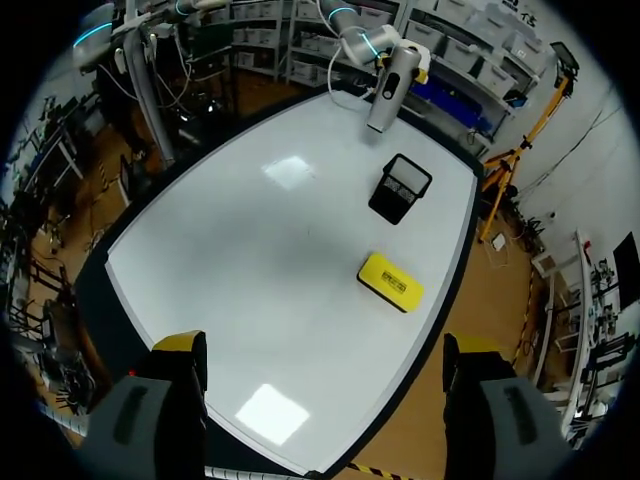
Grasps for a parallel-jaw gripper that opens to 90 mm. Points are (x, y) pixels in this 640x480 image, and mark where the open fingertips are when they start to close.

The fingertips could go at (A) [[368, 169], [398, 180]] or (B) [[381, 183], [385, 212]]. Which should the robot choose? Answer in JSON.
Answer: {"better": "A", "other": "finger_hits_object"}

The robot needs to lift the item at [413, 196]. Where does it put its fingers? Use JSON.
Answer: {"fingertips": [[375, 177], [417, 207]]}

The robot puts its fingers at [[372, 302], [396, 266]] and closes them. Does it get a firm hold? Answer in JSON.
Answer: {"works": true}

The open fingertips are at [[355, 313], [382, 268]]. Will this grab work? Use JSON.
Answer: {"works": false, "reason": "finger_hits_object"}

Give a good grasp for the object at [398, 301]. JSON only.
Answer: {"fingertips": [[367, 303], [392, 259]]}

